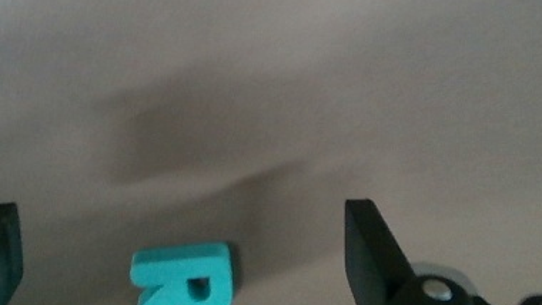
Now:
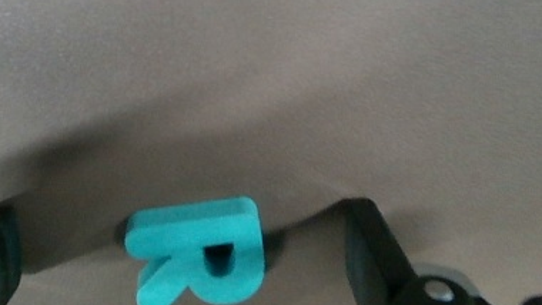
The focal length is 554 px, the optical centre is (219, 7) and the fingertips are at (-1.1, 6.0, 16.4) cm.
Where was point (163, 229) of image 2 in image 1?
[156, 265]
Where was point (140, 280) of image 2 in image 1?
[139, 302]
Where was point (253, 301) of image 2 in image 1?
out of view
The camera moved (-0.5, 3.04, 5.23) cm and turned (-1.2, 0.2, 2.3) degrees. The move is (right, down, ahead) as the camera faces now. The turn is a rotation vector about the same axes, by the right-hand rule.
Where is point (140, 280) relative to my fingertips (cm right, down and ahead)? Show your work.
Same point in image 1: (139, 302)
Lens distortion: small, but there's too little parallax to triangulate reliably
Depth ≈ 14.5 cm
Right of the camera = (x − centre x) × depth ÷ focal length = (140 − 219) × 14.5 ÷ 554 = -2.1 cm
Down from the camera = (y − centre y) × depth ÷ focal length = (280 − 7) × 14.5 ÷ 554 = 7.1 cm
From the fingertips = (right, down, depth) − fingertips = (-2.1, 7.1, 14.5) − (-1.1, 6.0, 16.4) = (-1.0, 1.1, -1.9) cm
Between the fingers? yes
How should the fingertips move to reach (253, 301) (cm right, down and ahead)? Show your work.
Same point in image 1: out of view, so can't triangulate
Depth ≈ 14.9 cm
Right of the camera = (x − centre x) × depth ÷ focal length = (253 − 219) × 14.9 ÷ 554 = 0.9 cm
Down from the camera = (y − centre y) × depth ÷ focal length = (301 − 7) × 14.9 ÷ 554 = 7.9 cm
From the fingertips = (right, down, depth) − fingertips = (0.9, 7.9, 14.9) − (-1.1, 6.0, 16.4) = (2.0, 1.9, -1.5) cm
Between the fingers? no
